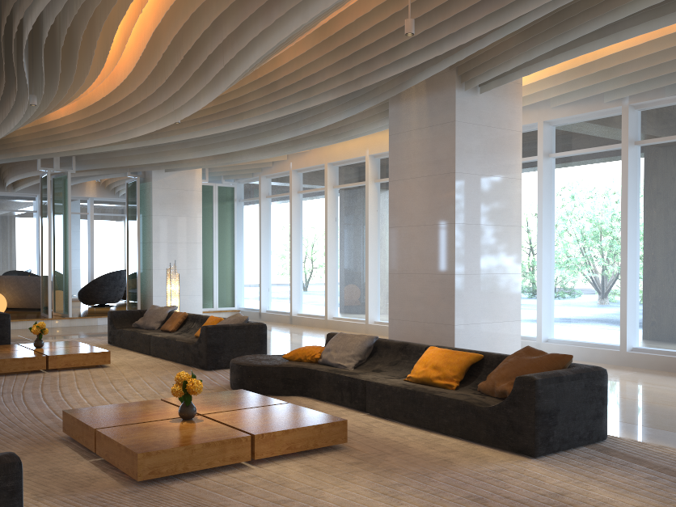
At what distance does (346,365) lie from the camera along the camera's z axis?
7.23m

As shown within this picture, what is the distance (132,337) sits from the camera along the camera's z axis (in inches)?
438

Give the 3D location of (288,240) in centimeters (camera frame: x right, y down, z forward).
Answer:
(-117, -30, 1680)

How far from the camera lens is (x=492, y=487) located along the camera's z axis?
14.2ft

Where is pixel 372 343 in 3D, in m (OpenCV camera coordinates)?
(0.35, 0.93, 7.39)

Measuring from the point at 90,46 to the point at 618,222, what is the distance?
7.37 metres

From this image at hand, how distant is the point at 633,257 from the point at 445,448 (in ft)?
18.5

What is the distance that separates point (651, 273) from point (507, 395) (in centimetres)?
501

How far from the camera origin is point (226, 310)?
18.1 m

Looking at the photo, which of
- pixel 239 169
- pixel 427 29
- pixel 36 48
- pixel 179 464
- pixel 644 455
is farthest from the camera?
pixel 239 169

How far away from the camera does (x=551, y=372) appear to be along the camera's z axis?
5203 millimetres

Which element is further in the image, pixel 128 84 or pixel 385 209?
pixel 385 209

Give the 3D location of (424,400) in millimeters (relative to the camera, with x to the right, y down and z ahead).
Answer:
(710, 1205, 5831)

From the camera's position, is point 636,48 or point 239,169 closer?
point 636,48

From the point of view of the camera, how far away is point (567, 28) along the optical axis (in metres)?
6.87

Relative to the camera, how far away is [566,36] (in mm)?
6977

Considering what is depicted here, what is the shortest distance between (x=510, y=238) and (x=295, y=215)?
25.1 feet

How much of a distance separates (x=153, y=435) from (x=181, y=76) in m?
5.79

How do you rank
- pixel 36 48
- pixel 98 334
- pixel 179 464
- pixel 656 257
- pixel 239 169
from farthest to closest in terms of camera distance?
1. pixel 239 169
2. pixel 98 334
3. pixel 36 48
4. pixel 656 257
5. pixel 179 464

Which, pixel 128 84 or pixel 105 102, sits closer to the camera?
pixel 128 84

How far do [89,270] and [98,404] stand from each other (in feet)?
56.7

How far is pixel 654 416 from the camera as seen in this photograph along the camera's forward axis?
21.2 ft

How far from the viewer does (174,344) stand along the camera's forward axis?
9.84 meters
